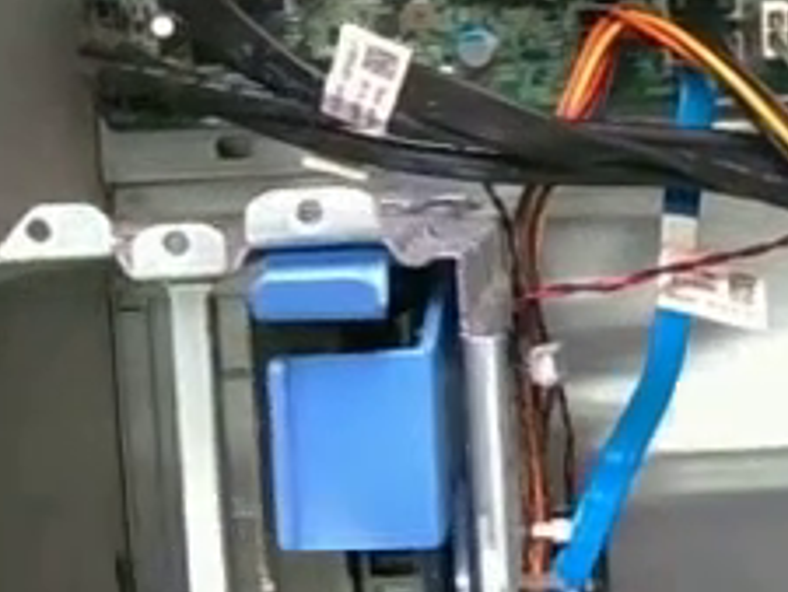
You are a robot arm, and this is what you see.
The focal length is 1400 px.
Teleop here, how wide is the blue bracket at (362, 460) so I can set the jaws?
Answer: 2.5 centimetres
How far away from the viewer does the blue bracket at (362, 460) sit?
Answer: 18.2 centimetres
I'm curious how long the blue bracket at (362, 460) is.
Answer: 3.9 centimetres
